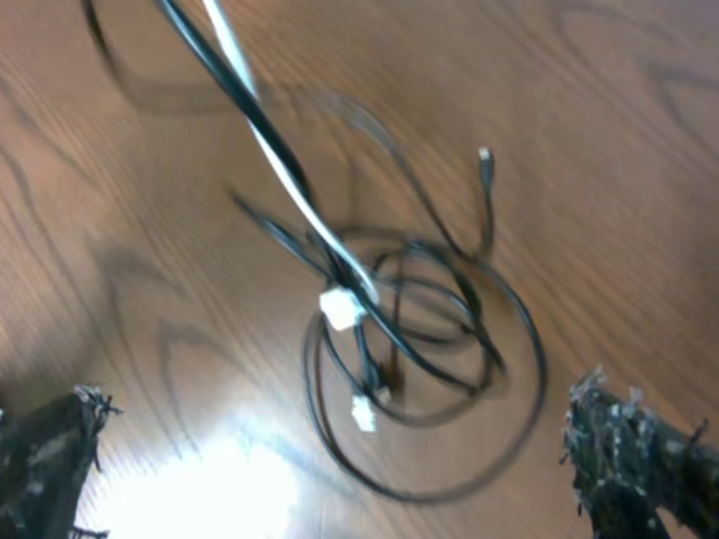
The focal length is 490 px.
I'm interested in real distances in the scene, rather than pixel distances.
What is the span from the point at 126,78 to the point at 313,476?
426mm

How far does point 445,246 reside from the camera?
1.337ft

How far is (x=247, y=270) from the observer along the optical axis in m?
0.416

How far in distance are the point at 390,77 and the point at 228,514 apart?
399 millimetres

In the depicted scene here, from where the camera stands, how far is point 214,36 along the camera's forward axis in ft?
1.598

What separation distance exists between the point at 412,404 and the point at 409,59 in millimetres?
313

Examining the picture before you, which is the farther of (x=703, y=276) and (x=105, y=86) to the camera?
(x=105, y=86)

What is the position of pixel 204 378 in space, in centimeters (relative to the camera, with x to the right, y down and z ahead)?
(-12.9, 9.0, 39.4)

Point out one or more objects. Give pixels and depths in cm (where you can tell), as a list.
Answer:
- white plug (342, 312): 39.2 cm
- white cable (277, 162)

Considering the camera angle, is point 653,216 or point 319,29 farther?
point 319,29

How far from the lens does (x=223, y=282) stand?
41.5 cm

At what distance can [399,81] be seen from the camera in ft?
1.488

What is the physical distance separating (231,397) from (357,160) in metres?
0.230

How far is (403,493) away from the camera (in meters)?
0.360

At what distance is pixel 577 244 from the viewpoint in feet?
1.309

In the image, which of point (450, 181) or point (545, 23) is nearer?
point (450, 181)

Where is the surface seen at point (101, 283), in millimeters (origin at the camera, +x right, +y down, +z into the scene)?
(-235, 13, 424)

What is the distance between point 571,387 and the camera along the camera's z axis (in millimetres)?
371
